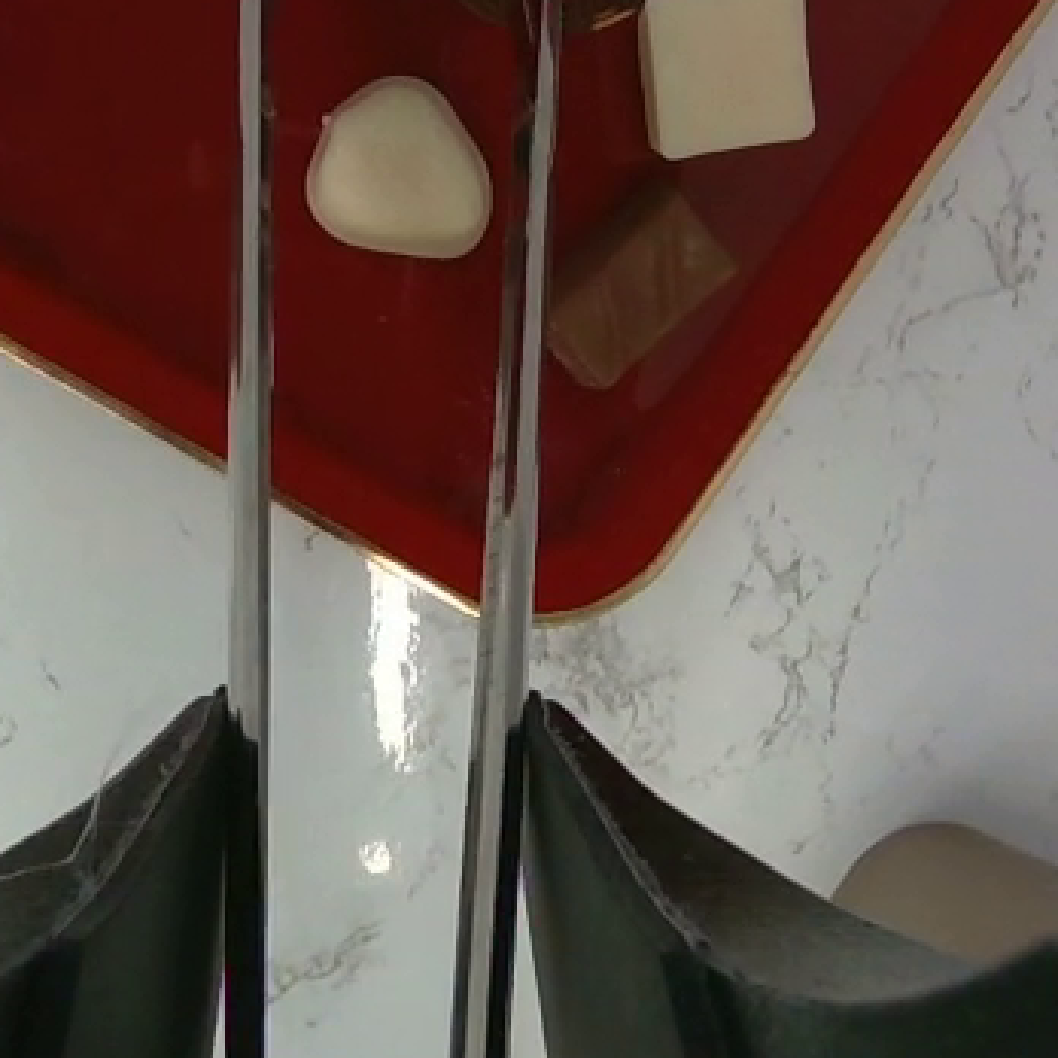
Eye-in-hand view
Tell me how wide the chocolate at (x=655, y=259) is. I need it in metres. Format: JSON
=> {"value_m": 0.023}
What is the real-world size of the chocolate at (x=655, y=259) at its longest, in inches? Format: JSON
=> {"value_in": 1.3}
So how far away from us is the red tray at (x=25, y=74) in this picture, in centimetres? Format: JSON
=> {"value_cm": 20.7}
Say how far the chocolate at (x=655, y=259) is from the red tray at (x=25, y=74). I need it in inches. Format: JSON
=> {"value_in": 4.5}
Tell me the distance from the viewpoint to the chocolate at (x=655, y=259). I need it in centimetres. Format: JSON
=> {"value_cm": 21.0}
